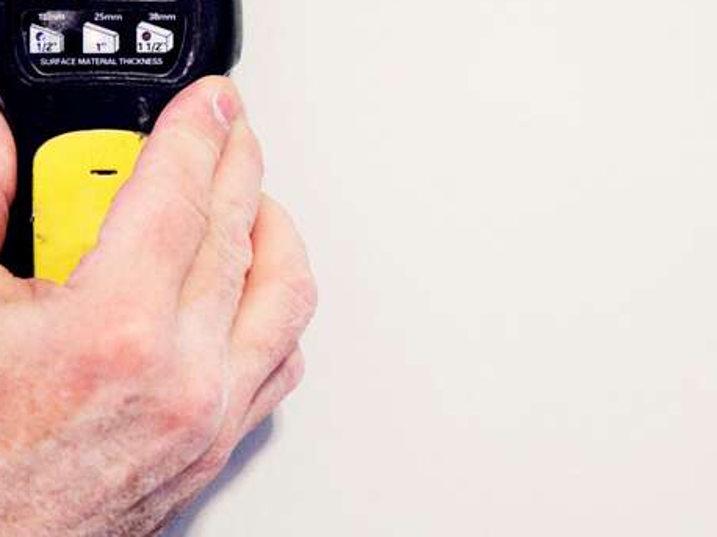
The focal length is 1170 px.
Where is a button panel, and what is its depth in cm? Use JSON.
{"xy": [102, 41], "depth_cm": 34.7}
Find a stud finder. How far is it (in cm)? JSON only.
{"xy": [90, 10], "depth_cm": 34.7}
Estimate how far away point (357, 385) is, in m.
0.395
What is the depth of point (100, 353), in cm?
30.1
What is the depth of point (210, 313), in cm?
32.3
